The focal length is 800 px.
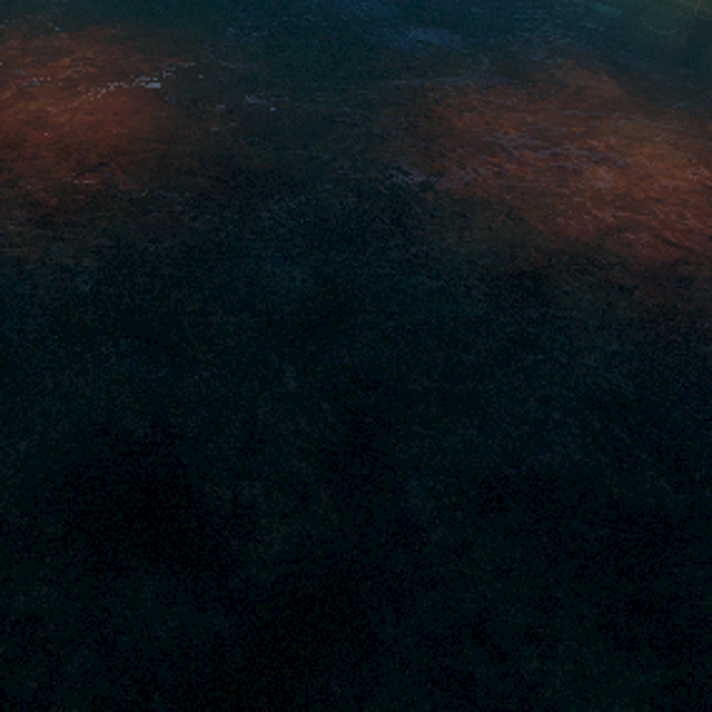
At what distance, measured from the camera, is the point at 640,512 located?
18.9 ft

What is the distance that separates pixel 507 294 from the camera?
290 inches

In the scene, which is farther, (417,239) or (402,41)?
(402,41)

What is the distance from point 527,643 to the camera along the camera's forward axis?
4875mm

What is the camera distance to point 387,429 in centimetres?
585

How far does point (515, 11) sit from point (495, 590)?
39.5 ft

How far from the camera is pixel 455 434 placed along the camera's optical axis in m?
5.90

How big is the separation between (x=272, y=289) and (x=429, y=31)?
771 cm

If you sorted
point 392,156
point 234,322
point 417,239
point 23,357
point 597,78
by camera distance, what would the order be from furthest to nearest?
1. point 597,78
2. point 392,156
3. point 417,239
4. point 234,322
5. point 23,357

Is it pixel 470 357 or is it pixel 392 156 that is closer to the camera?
pixel 470 357

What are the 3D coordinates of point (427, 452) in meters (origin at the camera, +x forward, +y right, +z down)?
(5.75, 0.43, 0.59)

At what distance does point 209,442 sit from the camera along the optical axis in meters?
5.47

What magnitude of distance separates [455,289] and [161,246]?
2595mm

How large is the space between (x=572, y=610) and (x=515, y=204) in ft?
14.8

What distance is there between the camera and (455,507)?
545 cm

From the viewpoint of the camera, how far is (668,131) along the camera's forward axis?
10.5 meters

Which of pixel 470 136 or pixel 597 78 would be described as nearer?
pixel 470 136

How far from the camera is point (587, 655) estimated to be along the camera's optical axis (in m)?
4.90

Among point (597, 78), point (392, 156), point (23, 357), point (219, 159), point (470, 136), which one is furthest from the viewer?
point (597, 78)

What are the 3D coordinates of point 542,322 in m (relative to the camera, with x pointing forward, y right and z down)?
(7.09, 1.49, -0.33)

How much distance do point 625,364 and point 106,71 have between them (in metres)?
7.05

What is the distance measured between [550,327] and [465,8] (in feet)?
28.9

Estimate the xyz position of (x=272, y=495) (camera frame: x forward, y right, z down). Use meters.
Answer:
(5.27, -0.55, 0.84)
